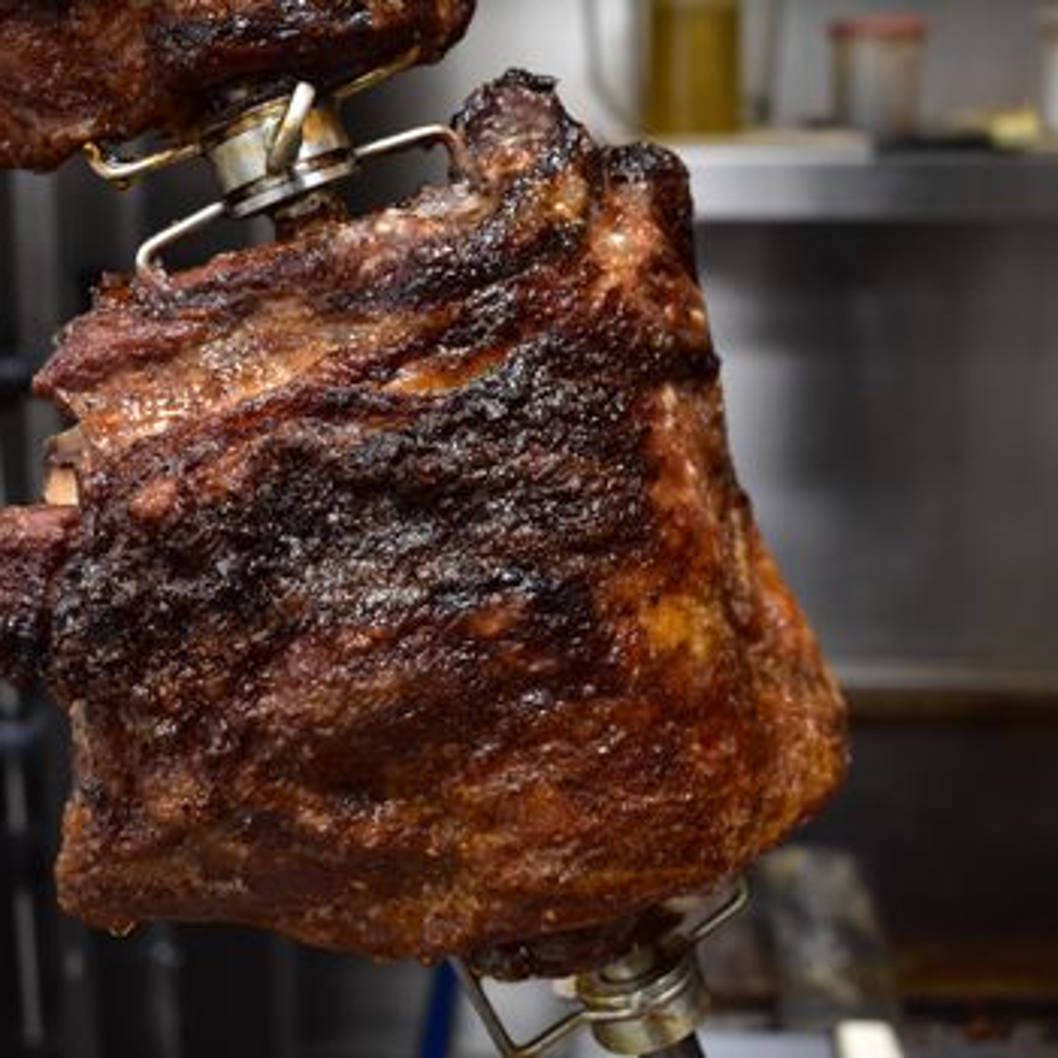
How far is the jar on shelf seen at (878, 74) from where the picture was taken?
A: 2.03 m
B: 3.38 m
A: 2.03 m
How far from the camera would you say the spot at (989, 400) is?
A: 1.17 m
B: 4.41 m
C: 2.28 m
C: 2.28 m
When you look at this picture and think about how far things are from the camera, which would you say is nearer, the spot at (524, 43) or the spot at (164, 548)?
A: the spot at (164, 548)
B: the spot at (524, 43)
A: the spot at (164, 548)
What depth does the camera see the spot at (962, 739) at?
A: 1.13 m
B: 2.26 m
B: 2.26 m
